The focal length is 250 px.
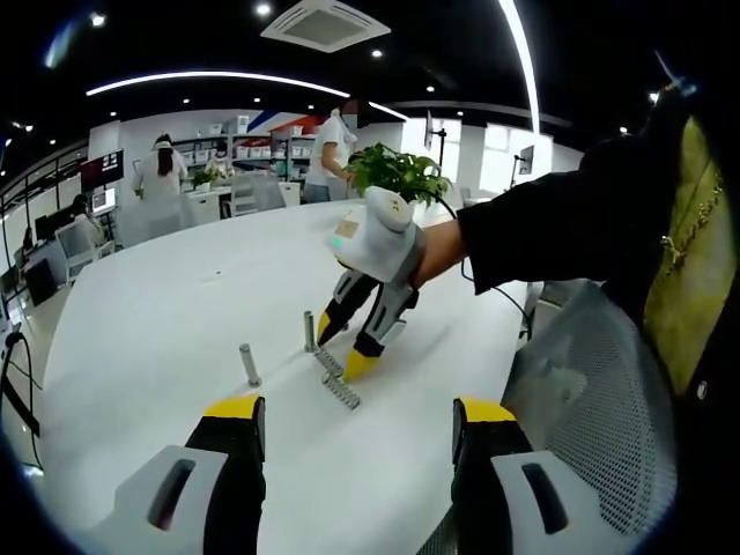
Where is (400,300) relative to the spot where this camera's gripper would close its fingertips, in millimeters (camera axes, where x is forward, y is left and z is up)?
(124, -32, 47)

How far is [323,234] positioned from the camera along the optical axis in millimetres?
825

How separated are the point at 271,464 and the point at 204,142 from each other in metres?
5.621

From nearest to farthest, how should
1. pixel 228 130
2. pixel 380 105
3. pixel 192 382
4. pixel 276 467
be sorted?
pixel 276 467 < pixel 192 382 < pixel 228 130 < pixel 380 105

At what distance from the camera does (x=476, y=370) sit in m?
0.301

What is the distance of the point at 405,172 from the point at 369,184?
14.0 cm

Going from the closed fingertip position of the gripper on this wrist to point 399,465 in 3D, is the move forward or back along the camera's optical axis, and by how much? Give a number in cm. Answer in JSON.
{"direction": "forward", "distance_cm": 6.9}

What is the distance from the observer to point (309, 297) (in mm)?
441

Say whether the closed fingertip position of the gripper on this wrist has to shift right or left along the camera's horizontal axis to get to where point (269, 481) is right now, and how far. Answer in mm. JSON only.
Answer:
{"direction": "left", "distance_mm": 87}

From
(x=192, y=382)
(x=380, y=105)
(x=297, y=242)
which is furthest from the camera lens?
(x=380, y=105)

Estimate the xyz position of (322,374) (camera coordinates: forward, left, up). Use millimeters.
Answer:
(285, 52, -105)

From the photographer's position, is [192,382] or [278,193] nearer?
[192,382]

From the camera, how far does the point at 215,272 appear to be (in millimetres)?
506

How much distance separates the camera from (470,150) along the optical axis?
14.482ft

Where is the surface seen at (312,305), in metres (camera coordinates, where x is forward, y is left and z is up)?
(0.418, 0.089, -0.030)

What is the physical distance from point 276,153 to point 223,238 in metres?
3.889

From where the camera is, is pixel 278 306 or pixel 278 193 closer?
pixel 278 306

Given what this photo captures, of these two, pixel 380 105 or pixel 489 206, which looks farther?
pixel 380 105

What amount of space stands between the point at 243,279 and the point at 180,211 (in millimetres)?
936

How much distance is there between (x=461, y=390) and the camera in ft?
0.890

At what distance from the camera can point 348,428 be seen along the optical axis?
0.722 ft

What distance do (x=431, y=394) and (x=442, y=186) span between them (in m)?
0.803

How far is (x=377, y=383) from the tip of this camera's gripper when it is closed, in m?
0.173

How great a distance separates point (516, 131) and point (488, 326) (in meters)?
5.520

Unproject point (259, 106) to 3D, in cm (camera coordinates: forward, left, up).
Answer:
(395.5, 231.4, 401.1)

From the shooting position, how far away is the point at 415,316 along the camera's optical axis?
0.414 metres

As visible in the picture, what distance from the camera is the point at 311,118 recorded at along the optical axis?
4.859 meters
